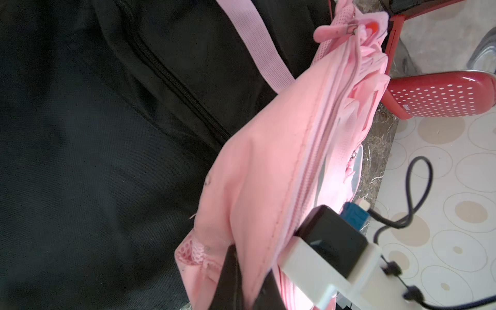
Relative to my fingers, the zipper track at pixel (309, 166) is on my right.
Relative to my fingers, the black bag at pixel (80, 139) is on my left.
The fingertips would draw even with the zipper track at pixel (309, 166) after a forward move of 0.5 cm.
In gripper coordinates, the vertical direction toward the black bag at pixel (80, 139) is up.
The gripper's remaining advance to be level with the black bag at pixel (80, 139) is 6.0 cm.
